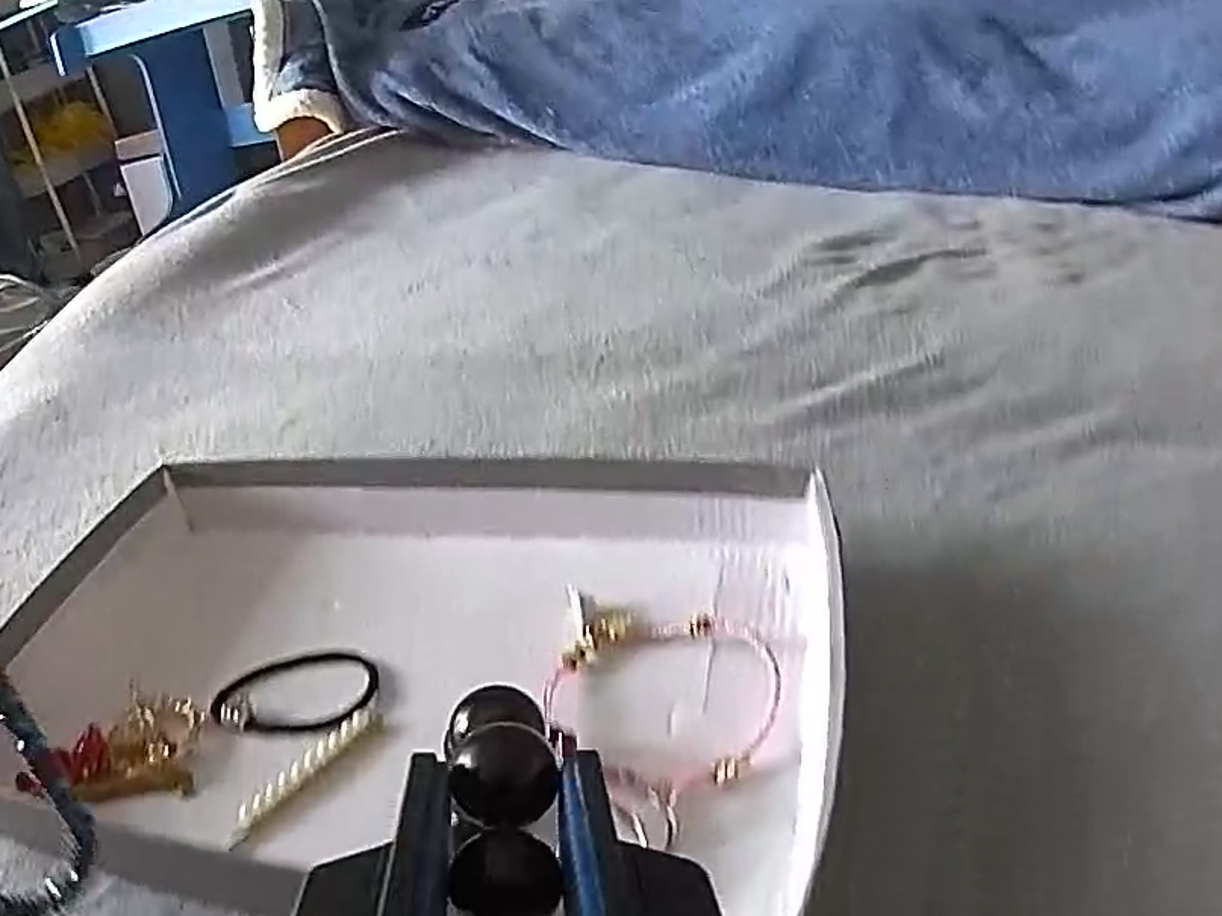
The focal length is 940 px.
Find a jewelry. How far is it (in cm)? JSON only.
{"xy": [233, 712], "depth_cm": 32.2}
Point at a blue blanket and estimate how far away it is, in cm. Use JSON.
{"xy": [1151, 28], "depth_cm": 61.3}
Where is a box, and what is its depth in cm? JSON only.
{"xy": [452, 574], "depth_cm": 36.7}
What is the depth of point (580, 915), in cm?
8.8
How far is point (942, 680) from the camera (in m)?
0.284
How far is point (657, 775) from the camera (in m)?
0.271
